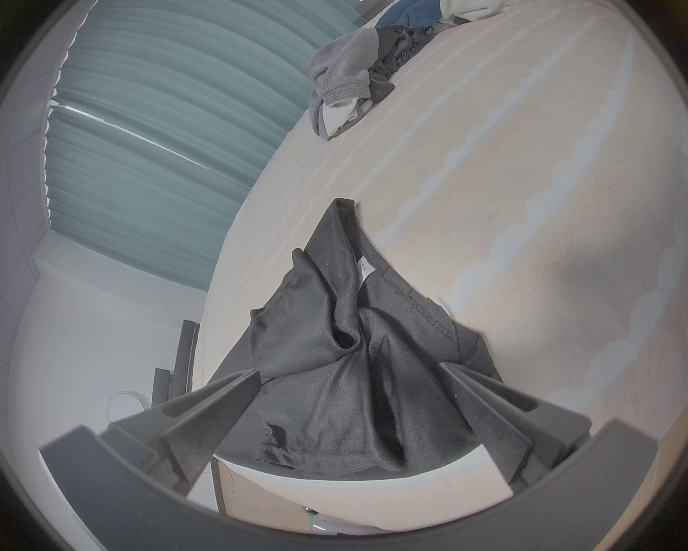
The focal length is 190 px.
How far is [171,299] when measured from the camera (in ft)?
6.072

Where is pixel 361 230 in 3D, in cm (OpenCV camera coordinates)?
(1.6, -4.1, 17.2)

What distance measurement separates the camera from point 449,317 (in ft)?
0.314

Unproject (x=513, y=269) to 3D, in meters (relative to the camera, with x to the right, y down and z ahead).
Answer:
(0.085, -0.003, 0.077)

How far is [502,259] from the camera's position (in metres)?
0.082

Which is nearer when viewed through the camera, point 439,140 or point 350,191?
point 439,140

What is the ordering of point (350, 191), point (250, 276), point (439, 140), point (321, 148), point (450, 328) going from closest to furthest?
point (450, 328) → point (439, 140) → point (350, 191) → point (321, 148) → point (250, 276)

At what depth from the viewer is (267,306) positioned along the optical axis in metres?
0.246

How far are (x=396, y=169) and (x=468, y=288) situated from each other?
0.130 m

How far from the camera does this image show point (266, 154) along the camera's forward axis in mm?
1299

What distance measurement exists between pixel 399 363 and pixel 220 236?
2136mm

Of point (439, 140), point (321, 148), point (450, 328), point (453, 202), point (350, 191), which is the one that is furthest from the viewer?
point (321, 148)

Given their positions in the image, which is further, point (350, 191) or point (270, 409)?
point (350, 191)

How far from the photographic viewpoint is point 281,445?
13.3 cm

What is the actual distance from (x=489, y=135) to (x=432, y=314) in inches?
5.42

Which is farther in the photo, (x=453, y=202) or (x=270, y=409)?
(x=270, y=409)

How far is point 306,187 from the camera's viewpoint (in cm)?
32.3

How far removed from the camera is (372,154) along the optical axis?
204mm

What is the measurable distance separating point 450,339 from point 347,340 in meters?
0.067

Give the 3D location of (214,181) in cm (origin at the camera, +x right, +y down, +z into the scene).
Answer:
(-108.7, -78.6, 133.2)

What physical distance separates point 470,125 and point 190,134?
178.0 centimetres

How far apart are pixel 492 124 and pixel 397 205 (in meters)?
0.104

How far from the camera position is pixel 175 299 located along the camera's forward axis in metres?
1.890
